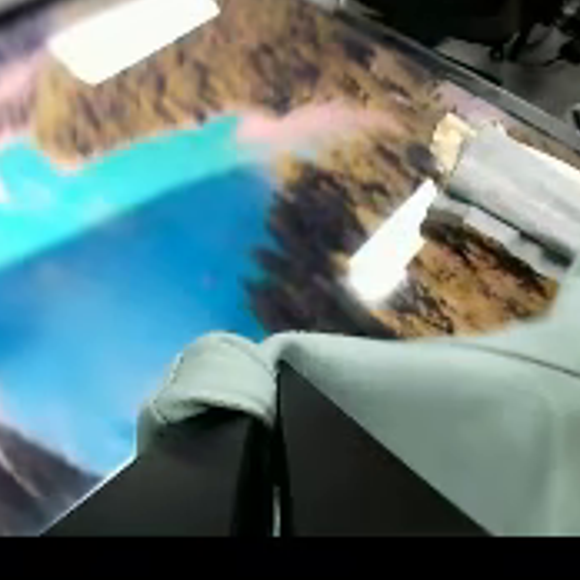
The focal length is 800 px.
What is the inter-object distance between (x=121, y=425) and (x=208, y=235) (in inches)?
10.37

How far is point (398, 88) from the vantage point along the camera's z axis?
1.175 meters

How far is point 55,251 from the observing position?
843mm

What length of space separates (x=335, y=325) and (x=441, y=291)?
0.148 m

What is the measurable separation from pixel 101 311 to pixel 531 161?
580mm

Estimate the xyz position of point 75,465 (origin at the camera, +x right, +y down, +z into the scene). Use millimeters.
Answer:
(-187, 152, 694)

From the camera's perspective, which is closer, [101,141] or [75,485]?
[75,485]

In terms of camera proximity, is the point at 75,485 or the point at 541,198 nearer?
the point at 75,485

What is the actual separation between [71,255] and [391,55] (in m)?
0.635

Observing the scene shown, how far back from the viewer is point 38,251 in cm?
83.8

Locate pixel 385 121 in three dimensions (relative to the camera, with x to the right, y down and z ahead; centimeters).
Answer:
(13.2, -23.5, 111.4)

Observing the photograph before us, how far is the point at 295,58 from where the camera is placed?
1171mm

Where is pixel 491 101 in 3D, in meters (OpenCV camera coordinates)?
(0.302, -0.283, 1.203)

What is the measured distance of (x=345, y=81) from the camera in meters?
1.156

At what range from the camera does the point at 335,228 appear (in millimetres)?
956

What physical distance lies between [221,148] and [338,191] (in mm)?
157

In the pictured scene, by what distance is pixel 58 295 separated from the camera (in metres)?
0.807

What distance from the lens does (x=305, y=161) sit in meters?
1.024

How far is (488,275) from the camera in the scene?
96.5 centimetres

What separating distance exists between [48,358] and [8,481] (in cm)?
13.0

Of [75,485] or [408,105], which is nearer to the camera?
[75,485]
